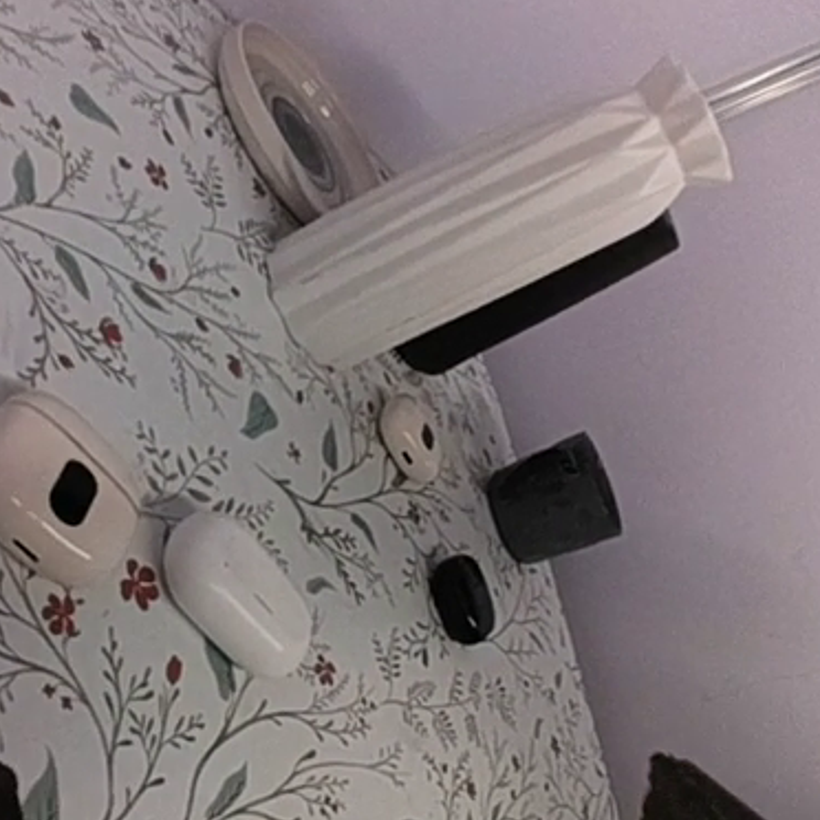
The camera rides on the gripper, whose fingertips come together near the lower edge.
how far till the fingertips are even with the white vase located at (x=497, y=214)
286 millimetres

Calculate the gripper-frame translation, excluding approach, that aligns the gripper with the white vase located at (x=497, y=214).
77 millimetres to the right, 34 millimetres up

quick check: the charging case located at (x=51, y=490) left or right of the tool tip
left

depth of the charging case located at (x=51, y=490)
183 millimetres

